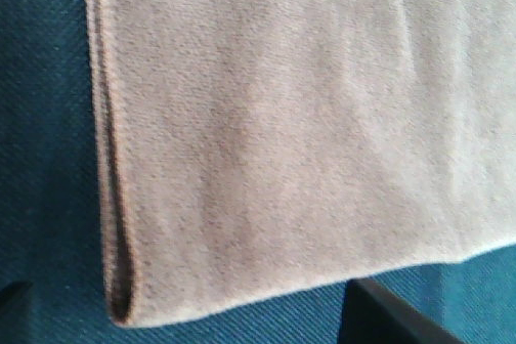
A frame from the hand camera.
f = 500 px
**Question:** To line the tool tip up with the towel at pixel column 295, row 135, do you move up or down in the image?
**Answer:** Up.

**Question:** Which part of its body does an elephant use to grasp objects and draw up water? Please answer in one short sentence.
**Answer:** An elephant uses its trunk.

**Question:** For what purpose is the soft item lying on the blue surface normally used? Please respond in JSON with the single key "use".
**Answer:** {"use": "drying or wiping"}

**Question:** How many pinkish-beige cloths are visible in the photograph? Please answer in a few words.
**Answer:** One cloth

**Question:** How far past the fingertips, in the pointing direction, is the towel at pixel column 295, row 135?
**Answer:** Approx. 8.3 centimetres.

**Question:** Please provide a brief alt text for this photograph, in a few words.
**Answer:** Folded pinkish-beige cloth on dark blue fabric

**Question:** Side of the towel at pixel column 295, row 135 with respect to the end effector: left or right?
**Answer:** Right.

